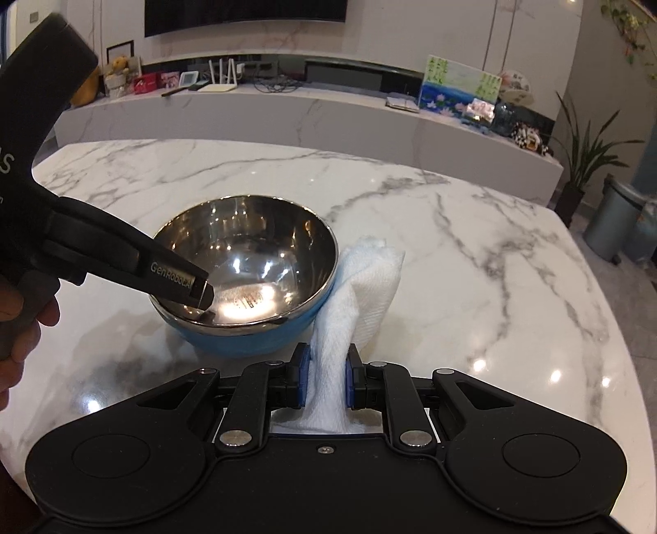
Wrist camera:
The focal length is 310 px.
pixel (x=449, y=374) depth (meters):
0.09
the white cloth depth estimate (meters):
0.15
